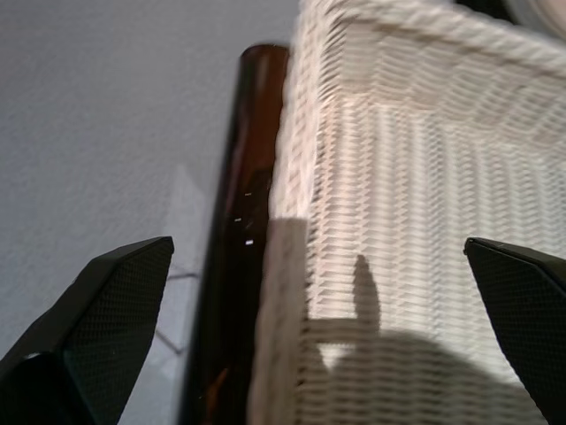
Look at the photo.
Estimate how far from the lens pixel <439, 221> is. I need it in m. Use a full sentence.
The picture puts pixel <439, 221> at a depth of 0.227 m.

Nearer to camera: pixel <42, 330>, or pixel <372, 272>? Use a full sentence.
Of the two, pixel <42, 330> and pixel <372, 272>, the one nearest the camera is pixel <42, 330>.

how far apart pixel <372, 272> and pixel <243, 293>
I need it in m. Tell me briefly.
Straight-line distance, pixel <372, 272> to pixel <243, 293>: 0.078 m.

How far is pixel <511, 277> to pixel <42, 330>? I need it in m. Use a full sentence.
Measured in 3D, the distance from pixel <511, 277> to pixel <42, 330> is 0.101 m.

